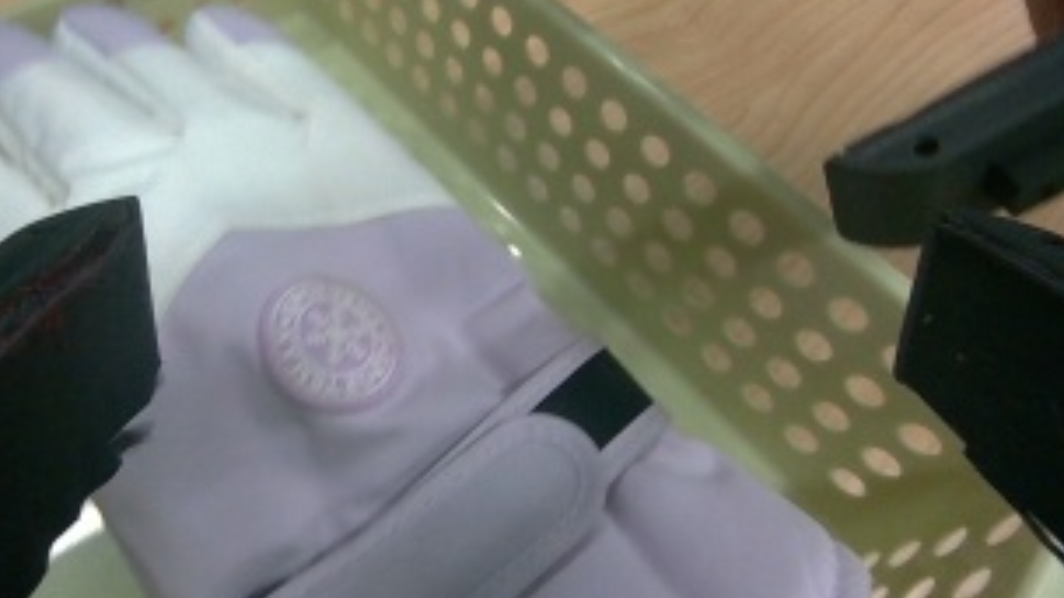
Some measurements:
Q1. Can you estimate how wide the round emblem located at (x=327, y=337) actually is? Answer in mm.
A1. Approximately 27 mm.

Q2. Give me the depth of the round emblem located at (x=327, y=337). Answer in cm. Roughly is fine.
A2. Approximately 15 cm.

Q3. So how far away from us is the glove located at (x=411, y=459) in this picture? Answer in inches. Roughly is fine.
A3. Approximately 6 in.

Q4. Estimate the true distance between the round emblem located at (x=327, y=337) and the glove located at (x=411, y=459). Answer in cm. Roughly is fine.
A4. Approximately 3 cm.

